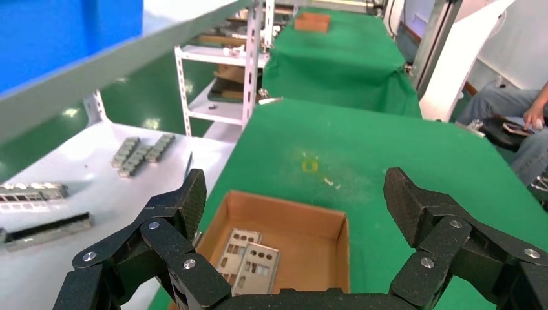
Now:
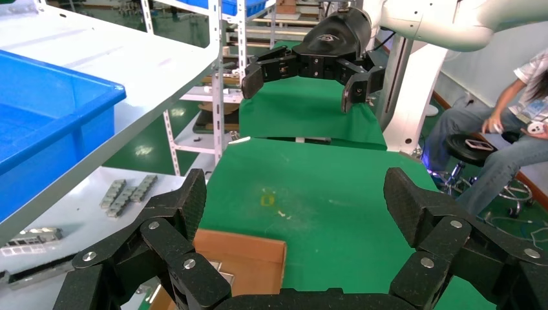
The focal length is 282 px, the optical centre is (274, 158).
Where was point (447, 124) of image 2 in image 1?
[480, 106]
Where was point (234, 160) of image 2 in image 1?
[267, 121]
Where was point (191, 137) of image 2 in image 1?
[206, 105]
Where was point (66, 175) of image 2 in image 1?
[74, 72]
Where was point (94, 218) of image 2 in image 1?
[104, 177]
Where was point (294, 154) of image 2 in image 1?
[335, 118]
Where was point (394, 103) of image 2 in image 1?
[426, 81]
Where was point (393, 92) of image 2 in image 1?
[426, 71]
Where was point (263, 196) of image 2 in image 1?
[304, 161]
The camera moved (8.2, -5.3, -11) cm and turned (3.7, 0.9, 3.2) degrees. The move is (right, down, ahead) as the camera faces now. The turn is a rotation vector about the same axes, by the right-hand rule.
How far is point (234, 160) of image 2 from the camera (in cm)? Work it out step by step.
Match in image 1: (267, 121)
Lens distortion: small
With the camera's turn undone = (267, 121) rotated by (-3.7, -0.9, -3.2) degrees = (261, 140)
Parallax in x = 261 - 234 = 27 px
Pixels from centre = 261 - 274 = -13 px
Depth = (focal length * move right - pixels from centre * move ahead) / parallax = (282 * 8.2 - (-13) * (-11)) / 27 = (2312.4 - 143) / 27 = 2169.4 / 27 = 80.3 cm
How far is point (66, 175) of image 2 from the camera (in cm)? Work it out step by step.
Match in image 1: (74, 72)
Lens distortion: small
With the camera's turn undone = (74, 72) rotated by (-3.7, -0.9, -3.2) degrees = (67, 102)
Parallax in y = 102 - 175 = -73 px
Pixels from centre = 102 - 158 = -56 px
Depth = (focal length * move down - pixels from centre * move ahead) / parallax = (282 * (-5.3) - (-56) * (-11)) / (-73) = (-1494.6 - 616) / (-73) = -2110.6 / (-73) = 28.9 cm
